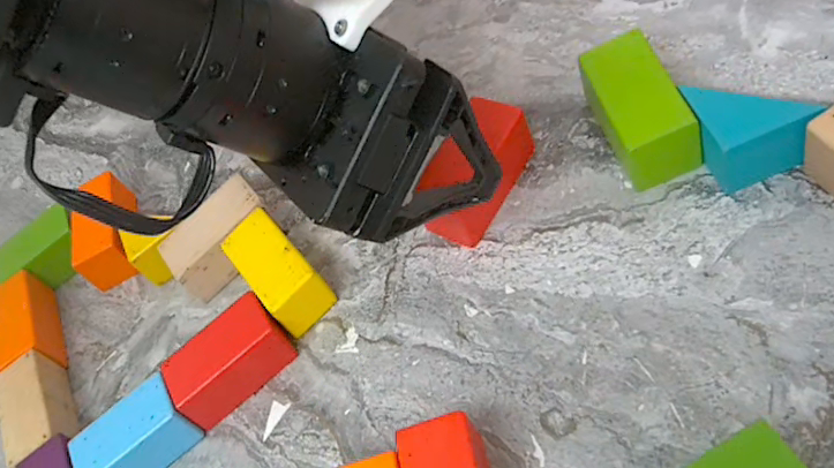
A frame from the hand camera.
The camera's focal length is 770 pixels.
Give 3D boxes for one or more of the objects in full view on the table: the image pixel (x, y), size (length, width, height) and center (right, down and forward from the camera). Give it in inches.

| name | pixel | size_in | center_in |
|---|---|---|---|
| blue block | [749, 140] | [1.8, 1.1, 1.2] | [5.3, -1.2, 13.2] |

